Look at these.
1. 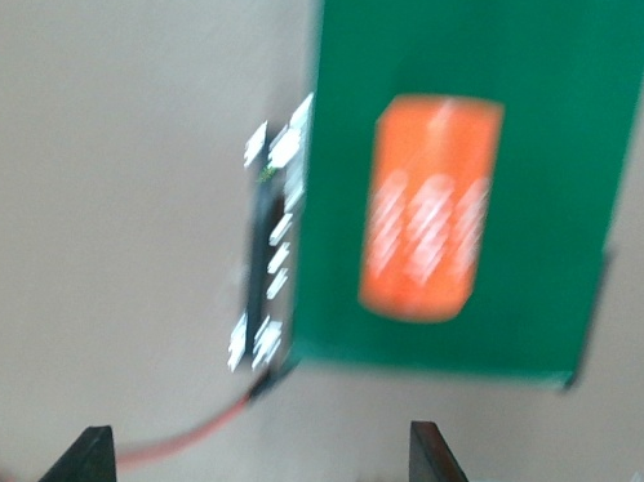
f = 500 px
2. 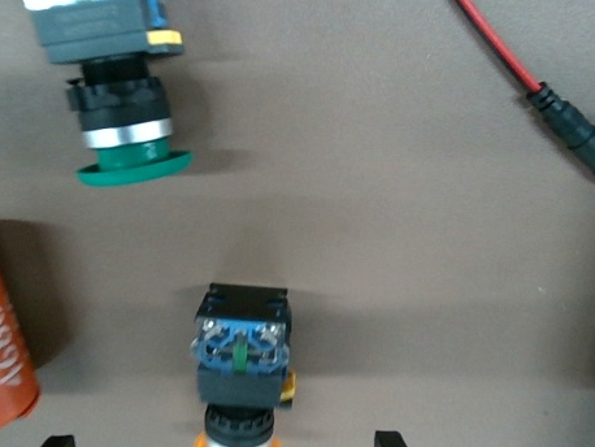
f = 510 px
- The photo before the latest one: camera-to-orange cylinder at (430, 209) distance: 203 millimeters.
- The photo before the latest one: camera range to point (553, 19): 213 millimeters.
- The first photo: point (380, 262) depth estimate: 218 millimeters.
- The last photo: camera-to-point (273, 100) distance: 179 millimeters.
